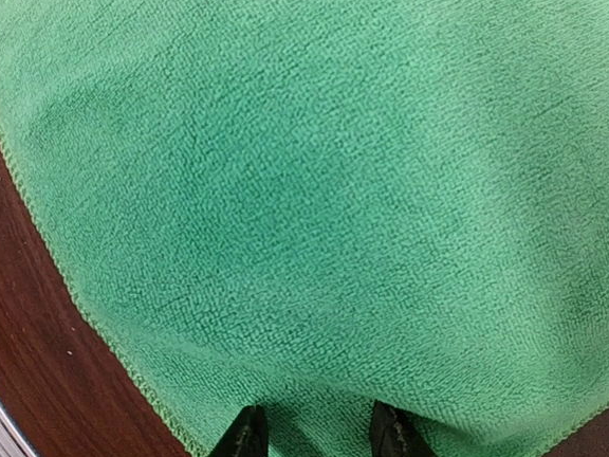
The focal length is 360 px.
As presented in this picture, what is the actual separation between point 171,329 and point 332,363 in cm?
4.7

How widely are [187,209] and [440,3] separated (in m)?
0.082

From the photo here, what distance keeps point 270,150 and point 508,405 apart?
0.099 metres

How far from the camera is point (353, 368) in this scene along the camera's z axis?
0.091m

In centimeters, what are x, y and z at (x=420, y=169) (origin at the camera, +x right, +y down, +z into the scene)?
(2.7, -1.4, 7.9)

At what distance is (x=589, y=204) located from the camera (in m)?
0.073

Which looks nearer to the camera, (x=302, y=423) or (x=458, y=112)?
(x=458, y=112)

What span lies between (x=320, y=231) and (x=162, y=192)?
0.043 m

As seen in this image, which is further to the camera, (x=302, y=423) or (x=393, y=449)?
(x=302, y=423)

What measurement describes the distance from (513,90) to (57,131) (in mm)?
130

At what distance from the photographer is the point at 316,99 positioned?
0.080m

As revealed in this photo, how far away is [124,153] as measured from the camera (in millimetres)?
90

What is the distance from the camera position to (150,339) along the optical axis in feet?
0.325

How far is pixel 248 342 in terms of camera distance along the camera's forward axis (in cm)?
9.4

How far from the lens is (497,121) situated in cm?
7.4

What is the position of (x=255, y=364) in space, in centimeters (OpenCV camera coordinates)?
(-1.4, 3.8, 9.5)

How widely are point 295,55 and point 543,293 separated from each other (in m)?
0.088

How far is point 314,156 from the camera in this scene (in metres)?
0.082

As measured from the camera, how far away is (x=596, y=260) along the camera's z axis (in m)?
0.075

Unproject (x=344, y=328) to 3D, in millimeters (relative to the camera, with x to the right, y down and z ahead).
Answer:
(10, 25, 89)
